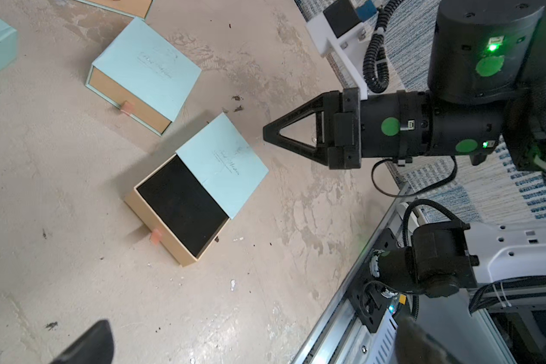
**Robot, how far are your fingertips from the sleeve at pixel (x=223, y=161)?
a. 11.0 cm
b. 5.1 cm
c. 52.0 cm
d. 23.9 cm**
d

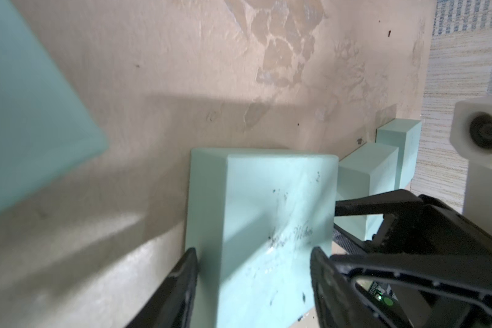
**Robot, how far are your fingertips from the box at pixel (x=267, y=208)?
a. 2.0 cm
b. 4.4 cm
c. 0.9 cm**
a

